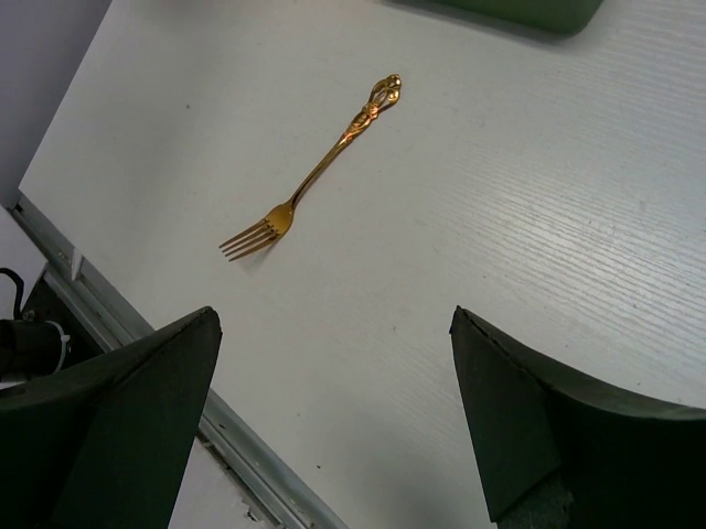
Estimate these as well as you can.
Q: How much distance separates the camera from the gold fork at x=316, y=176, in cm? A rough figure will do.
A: 37 centimeters
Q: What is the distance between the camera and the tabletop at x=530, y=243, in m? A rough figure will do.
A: 0.28 meters
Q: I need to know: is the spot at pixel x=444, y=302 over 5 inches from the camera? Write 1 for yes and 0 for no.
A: 1
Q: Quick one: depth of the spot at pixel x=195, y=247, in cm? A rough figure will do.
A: 42 centimeters
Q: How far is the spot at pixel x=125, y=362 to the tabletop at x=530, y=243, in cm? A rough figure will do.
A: 25 centimeters
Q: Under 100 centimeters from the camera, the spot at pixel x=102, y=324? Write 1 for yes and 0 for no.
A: 1
